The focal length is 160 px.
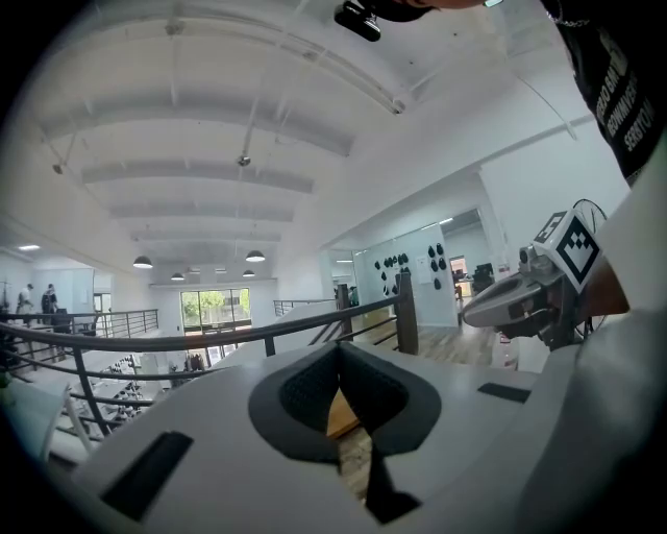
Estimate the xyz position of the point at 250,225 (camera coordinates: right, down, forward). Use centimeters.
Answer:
(-270.7, -127.9, 461.6)

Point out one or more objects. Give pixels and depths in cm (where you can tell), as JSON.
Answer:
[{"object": "black printed shirt", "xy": [615, 83]}, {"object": "round pendant lamp", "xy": [255, 257], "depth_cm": 394.3}, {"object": "dark metal railing", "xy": [409, 318], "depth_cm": 183.1}, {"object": "white beamed ceiling", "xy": [208, 136]}]

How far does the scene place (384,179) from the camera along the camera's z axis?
2016 mm

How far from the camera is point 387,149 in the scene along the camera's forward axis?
1.930 m

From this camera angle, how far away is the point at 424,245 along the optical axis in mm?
3507

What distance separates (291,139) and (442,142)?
2.124 m

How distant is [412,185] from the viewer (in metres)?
1.673

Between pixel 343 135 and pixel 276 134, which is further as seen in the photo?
pixel 343 135

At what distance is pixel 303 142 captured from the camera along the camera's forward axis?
2142 mm

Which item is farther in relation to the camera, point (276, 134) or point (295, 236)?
point (295, 236)

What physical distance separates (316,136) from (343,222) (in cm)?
160.0

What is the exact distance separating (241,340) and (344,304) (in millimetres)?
2335

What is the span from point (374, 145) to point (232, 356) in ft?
12.553

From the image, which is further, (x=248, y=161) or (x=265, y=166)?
(x=265, y=166)

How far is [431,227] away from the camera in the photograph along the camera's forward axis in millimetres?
3348

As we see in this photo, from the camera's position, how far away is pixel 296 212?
15.014 feet

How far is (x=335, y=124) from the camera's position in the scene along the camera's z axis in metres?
2.072

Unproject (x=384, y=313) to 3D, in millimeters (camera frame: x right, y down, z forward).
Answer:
(1294, 1269, 3989)
